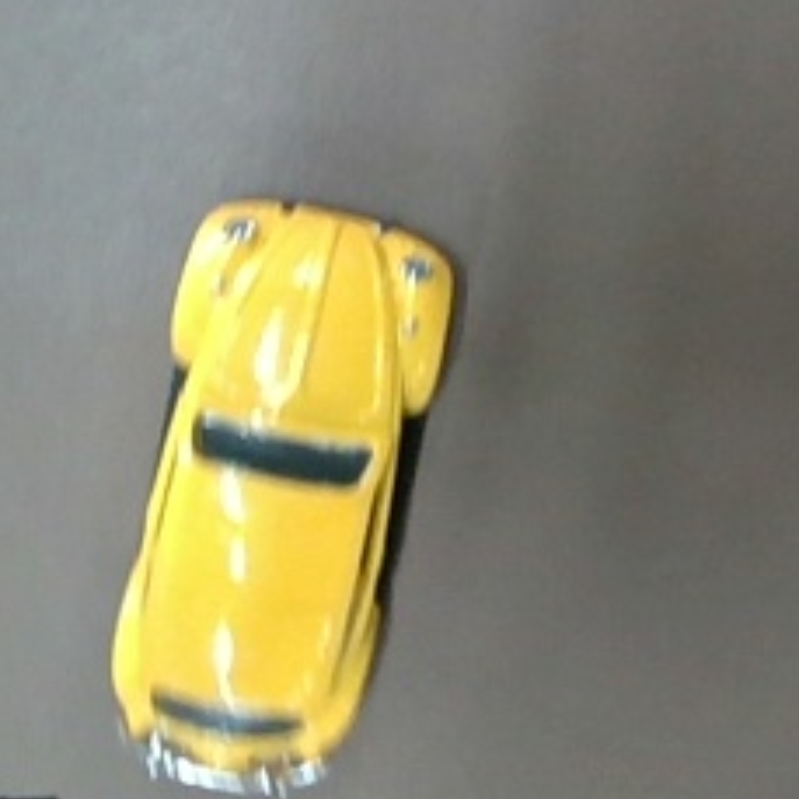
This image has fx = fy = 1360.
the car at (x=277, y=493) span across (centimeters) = 4.1
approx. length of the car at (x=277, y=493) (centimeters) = 10.8
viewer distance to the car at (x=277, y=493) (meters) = 0.232
